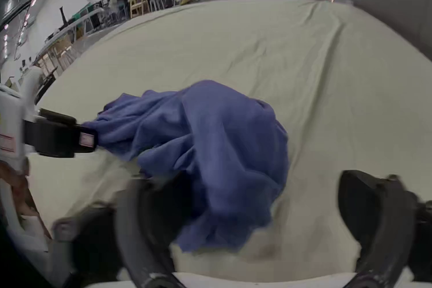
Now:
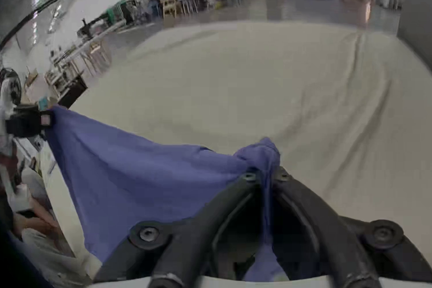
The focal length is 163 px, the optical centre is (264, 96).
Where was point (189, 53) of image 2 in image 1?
[163, 23]
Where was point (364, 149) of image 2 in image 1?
[323, 54]
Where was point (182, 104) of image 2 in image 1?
[159, 48]
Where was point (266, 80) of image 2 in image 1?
[233, 26]
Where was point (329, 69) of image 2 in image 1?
[288, 18]
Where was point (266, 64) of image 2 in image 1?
[233, 19]
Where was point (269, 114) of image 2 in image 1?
[237, 40]
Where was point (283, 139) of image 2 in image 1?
[250, 51]
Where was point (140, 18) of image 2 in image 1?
[107, 21]
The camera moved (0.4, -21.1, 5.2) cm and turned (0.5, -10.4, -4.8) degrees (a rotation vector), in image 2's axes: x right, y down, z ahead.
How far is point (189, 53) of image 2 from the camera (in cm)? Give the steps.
Match in image 1: (163, 23)
Lens distortion: too large to triangulate
Depth ≈ 75.1 cm
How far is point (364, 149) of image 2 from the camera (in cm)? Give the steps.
Match in image 1: (323, 54)
Lens distortion: too large to triangulate
Depth ≈ 31.6 cm
